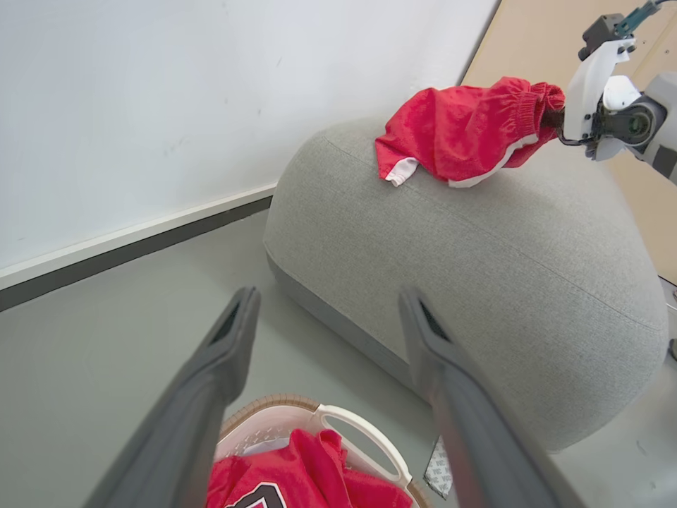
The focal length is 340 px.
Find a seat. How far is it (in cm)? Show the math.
Position in the image: (468, 282)
Edge pixels: (283, 175), (665, 344)
Size in the image = √((665 − 283)² + (344 − 175)²) = 418 px
True size ≈ 53.5 cm
Depth = focal length × true size ÷ size in the image = 340 × 53.5 ÷ 418 = 43.5 cm
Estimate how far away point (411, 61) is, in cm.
106.9
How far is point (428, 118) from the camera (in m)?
0.44
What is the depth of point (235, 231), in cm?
81.0
